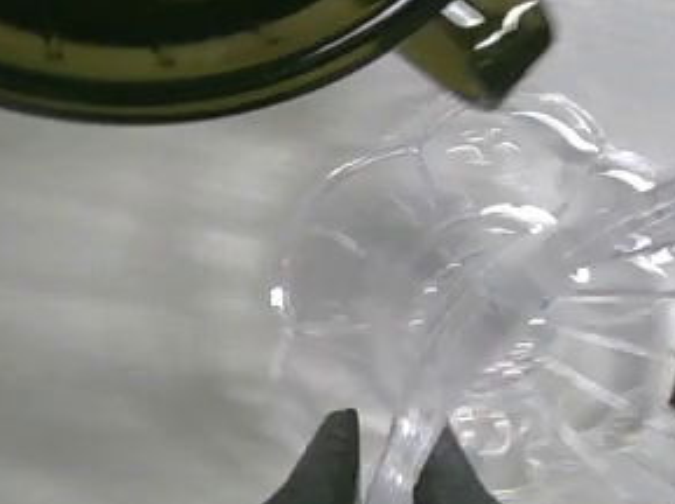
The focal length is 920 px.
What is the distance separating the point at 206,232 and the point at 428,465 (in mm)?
90

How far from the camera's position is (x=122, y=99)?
10.3cm

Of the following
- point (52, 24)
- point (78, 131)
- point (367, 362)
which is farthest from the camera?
point (367, 362)

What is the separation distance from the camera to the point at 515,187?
203 mm

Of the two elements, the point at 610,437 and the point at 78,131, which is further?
the point at 610,437

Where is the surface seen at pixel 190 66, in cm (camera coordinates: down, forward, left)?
(-2.1, 10.7, 1.6)

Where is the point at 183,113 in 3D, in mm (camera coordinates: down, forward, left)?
(-15, 105, 17)

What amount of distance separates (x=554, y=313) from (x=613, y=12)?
0.236ft

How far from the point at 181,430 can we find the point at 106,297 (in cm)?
3.3

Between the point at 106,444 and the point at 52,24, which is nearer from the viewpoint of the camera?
the point at 52,24

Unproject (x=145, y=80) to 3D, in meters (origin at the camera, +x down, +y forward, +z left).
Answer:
(-0.019, 0.104, 0.021)

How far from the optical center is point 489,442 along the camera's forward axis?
0.224 metres

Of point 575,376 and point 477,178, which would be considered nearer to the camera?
point 477,178

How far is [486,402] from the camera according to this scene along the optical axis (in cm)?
22.3

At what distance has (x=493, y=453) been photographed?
22.5 centimetres

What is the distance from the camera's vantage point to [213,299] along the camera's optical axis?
0.632 ft

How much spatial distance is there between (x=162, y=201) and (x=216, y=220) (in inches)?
0.44

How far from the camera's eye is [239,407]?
19.9 centimetres

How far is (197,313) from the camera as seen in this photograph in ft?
0.632

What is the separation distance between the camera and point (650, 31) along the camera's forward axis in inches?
7.82

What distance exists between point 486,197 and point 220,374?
0.229 feet

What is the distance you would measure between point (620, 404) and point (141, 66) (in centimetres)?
16.8

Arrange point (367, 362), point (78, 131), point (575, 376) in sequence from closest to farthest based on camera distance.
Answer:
1. point (78, 131)
2. point (367, 362)
3. point (575, 376)
